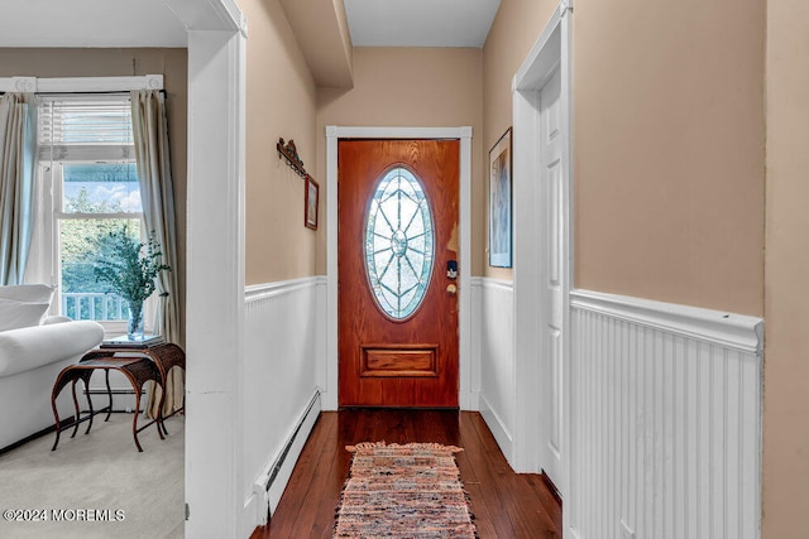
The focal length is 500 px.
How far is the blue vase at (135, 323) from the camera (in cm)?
298.8
